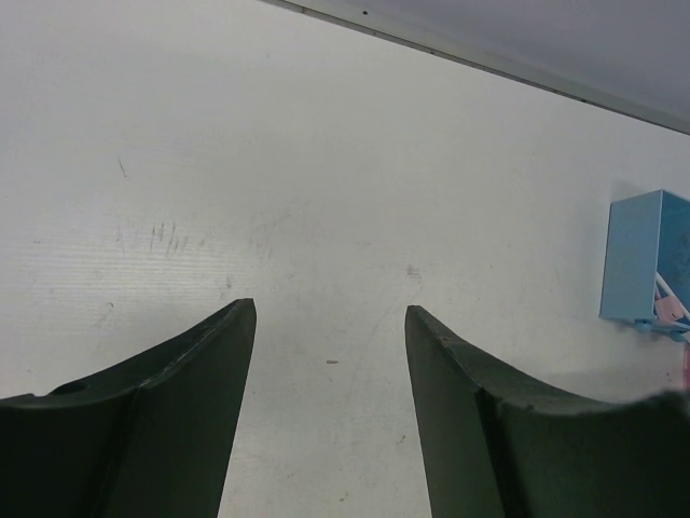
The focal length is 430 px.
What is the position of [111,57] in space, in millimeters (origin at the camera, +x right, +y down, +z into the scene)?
(-200, -178, 362)

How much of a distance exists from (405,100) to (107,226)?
0.331 m

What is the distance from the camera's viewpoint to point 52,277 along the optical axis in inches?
13.09

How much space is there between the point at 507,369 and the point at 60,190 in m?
0.373

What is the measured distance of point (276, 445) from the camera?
1.275 ft

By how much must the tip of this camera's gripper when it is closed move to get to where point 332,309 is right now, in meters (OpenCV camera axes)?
(-0.005, 0.028, 0.271)

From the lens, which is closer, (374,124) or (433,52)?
(374,124)

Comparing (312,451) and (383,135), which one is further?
(383,135)

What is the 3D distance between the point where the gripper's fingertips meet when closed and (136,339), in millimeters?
267

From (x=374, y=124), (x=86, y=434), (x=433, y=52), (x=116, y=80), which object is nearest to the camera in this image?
(x=86, y=434)

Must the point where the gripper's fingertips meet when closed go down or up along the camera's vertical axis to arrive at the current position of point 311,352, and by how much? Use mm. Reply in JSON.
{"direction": "down", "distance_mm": 68}

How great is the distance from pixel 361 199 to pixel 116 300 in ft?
0.812

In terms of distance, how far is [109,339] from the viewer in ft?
1.130

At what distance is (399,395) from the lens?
0.441 meters

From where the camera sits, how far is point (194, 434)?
0.094 meters

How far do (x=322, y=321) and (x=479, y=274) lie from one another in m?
0.199

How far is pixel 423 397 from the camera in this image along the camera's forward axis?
114 millimetres

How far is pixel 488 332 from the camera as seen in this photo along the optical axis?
19.36 inches

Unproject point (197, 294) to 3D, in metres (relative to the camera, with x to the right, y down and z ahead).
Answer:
(-0.128, 0.027, 0.374)

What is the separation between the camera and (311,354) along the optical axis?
16.08 inches

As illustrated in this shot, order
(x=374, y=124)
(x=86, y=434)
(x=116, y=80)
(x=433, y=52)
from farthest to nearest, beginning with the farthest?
1. (x=433, y=52)
2. (x=374, y=124)
3. (x=116, y=80)
4. (x=86, y=434)

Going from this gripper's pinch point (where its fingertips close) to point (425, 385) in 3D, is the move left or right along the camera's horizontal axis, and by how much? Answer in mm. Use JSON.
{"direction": "right", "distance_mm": 27}

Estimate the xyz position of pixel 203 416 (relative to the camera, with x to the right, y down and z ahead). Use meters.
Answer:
(-0.033, 0.036, 0.099)

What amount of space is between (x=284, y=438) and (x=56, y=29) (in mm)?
403

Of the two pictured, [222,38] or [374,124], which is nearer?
[222,38]

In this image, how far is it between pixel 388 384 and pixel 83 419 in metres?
0.405

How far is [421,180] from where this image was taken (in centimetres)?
47.4
